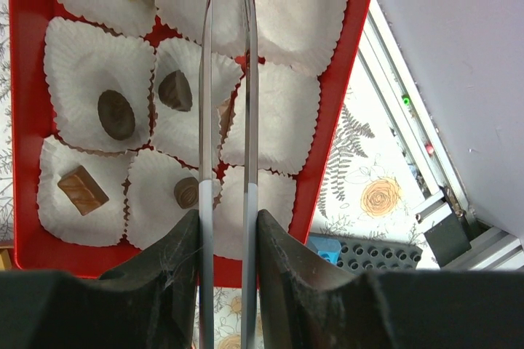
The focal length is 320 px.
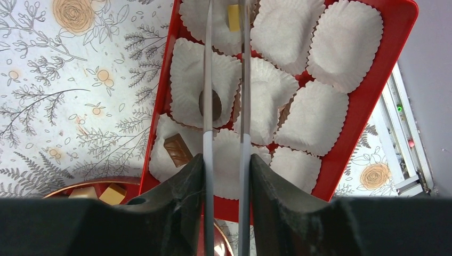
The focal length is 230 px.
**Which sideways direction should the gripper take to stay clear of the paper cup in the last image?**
left

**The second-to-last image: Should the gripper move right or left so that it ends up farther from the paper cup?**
right

